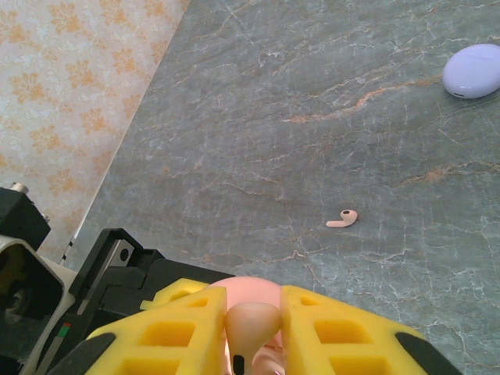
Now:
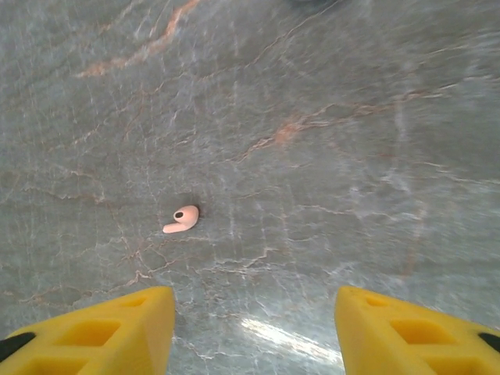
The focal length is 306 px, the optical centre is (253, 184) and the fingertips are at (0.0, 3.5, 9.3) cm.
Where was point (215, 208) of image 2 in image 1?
[369, 216]
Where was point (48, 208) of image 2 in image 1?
[236, 198]
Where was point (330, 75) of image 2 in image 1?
[474, 144]
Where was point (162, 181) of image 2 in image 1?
[331, 193]
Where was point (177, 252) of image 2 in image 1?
[332, 242]
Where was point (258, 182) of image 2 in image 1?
[406, 203]
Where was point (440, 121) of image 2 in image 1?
out of view
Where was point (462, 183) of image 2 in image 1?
out of view
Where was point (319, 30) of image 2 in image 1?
[470, 116]
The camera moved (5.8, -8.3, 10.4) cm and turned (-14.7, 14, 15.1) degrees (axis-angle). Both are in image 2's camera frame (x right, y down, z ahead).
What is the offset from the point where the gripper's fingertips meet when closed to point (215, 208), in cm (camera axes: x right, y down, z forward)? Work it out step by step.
Match in image 1: (369, 216)
Lens distortion: small
With the camera's turn undone = (369, 216) rotated by (14.7, -14, -15.1) degrees = (285, 117)
Shift in y = 117 − 208 = -91 px
Pixels from centre = 117 − 184 = -67 px
Depth = (focal length × move down − pixels from centre × move ahead) / shift = (306 × (-8.3) − (-67) × 10.4) / (-91) = (-2539.8 − (-696.8)) / (-91) = -1843 / (-91) = 20.3 cm
Right of the camera = (x − centre x) × depth / focal length = (215 − 253) × 20.3 / 306 = -2.5 cm
Down from the camera = (y − centre y) × depth / focal length = (208 − 184) × 20.3 / 306 = 1.6 cm
From the fingertips = (right, down, depth) − fingertips = (-2.5, 1.6, 20.3) − (0.0, 3.5, 9.3) = (-2.5, -1.9, 11.0) cm
Between the fingers? no
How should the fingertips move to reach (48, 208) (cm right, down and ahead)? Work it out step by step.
Match in image 1: (236, 198)
Lens distortion: small
With the camera's turn undone = (236, 198) rotated by (14.7, -14, -15.1) degrees = (152, 133)
Shift in x = 152 − 48 = 104 px
Pixels from centre = 152 − 253 = -101 px
Depth = (focal length × move right − pixels from centre × move ahead) / shift = (306 × 5.8 − (-101) × 10.4) / 104 = (1774.8 − (-1050.4)) / 104 = 2825.2 / 104 = 27.2 cm
Right of the camera = (x − centre x) × depth / focal length = (48 − 253) × 27.2 / 306 = -18.2 cm
Down from the camera = (y − centre y) × depth / focal length = (208 − 184) × 27.2 / 306 = 2.1 cm
From the fingertips = (right, down, depth) − fingertips = (-18.2, 2.1, 27.2) − (0.0, 3.5, 9.3) = (-18.2, -1.4, 17.9) cm
Between the fingers? no
